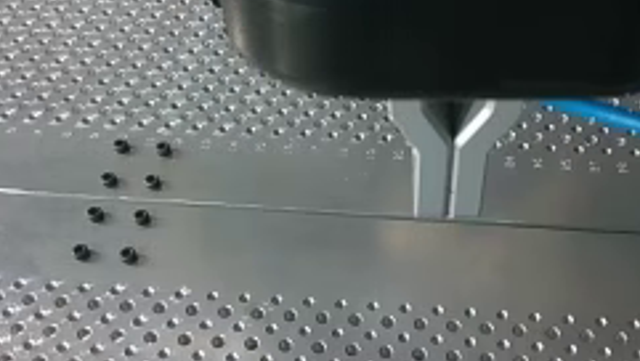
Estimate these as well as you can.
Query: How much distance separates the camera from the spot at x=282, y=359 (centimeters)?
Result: 48.0 cm, roughly.
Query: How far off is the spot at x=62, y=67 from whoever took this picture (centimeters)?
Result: The camera is 64.6 cm from the spot at x=62, y=67.
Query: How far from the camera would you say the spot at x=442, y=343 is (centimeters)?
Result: I'd estimate 48.1 cm.
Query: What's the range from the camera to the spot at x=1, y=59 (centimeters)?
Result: 65.4 cm or so.
